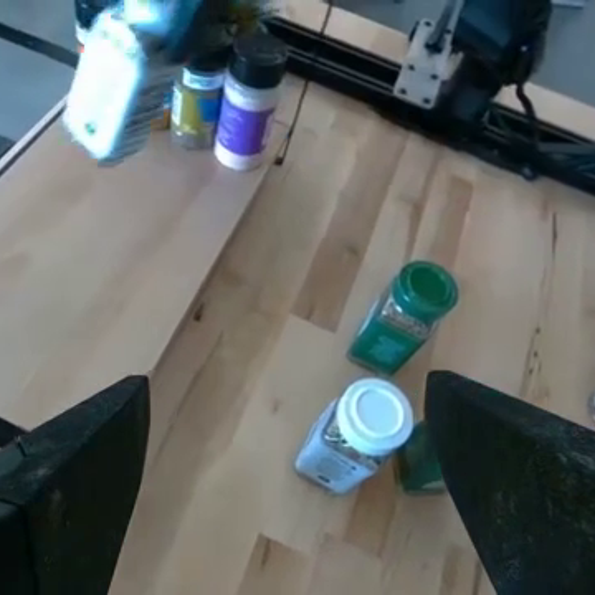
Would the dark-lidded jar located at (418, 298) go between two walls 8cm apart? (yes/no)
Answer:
yes
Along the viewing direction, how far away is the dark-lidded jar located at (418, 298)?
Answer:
approximately 37.3cm
